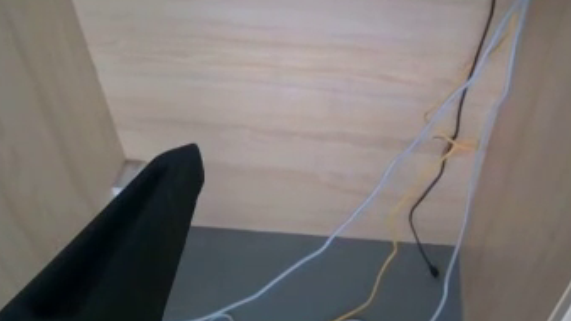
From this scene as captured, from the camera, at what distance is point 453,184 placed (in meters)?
1.116

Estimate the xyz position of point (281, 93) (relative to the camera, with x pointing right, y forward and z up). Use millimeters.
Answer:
(-4, 1050, 120)

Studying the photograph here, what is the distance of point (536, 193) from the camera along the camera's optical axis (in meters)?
0.718

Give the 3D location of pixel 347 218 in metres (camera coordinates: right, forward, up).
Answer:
(0.139, 1.254, -0.130)

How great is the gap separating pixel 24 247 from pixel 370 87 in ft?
1.976

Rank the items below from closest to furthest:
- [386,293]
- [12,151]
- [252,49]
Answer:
[12,151]
[252,49]
[386,293]

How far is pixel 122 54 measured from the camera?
106.0 centimetres

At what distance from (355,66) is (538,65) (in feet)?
1.056

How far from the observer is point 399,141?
1.073 m

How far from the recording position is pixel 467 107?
97.5 cm

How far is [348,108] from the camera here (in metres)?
1.044

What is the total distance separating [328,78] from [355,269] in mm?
447

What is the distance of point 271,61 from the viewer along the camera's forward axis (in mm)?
1006

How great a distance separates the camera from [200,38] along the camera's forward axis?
1001mm

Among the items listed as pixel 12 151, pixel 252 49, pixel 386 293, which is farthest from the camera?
pixel 386 293

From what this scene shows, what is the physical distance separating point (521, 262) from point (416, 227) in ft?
1.568

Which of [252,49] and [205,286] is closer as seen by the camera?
[252,49]

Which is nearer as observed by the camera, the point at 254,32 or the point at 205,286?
the point at 254,32

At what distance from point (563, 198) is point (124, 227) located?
2.044 ft

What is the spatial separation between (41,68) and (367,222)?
0.688 metres

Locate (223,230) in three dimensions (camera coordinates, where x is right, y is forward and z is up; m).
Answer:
(-0.135, 1.334, -0.162)

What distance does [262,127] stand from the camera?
1.116 meters

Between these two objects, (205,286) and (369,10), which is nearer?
(369,10)
